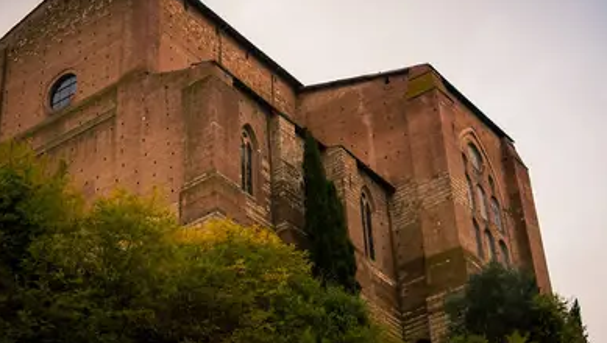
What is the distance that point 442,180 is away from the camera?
131ft

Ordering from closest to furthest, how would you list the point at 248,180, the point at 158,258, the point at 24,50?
the point at 158,258, the point at 248,180, the point at 24,50

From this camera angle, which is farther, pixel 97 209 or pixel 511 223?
pixel 511 223

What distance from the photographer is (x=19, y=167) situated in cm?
2636

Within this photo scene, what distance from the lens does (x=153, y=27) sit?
36.0m

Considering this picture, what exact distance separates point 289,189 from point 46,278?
12100 mm

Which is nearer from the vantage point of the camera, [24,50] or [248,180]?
[248,180]

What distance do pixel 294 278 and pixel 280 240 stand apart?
2.28 metres

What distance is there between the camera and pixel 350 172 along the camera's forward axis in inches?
1471

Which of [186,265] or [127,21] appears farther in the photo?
[127,21]

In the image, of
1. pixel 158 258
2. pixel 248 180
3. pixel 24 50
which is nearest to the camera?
pixel 158 258

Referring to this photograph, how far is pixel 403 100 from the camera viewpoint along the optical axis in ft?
139

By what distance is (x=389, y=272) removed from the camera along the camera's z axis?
1504 inches

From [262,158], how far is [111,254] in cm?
1085

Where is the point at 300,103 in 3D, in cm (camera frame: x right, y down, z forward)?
(-11, -241, 4295)

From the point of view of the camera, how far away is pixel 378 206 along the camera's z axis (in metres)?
39.3

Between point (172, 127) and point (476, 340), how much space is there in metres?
10.0

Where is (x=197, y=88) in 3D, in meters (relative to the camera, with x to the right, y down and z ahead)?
(-2.91, -2.29, 33.20)

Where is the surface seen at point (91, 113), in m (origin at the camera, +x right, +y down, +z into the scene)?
(-6.28, -1.73, 35.89)

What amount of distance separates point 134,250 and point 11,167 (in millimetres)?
3808

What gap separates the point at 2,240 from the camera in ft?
79.4

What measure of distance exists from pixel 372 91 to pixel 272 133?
8414 mm

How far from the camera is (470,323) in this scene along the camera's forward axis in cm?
3410
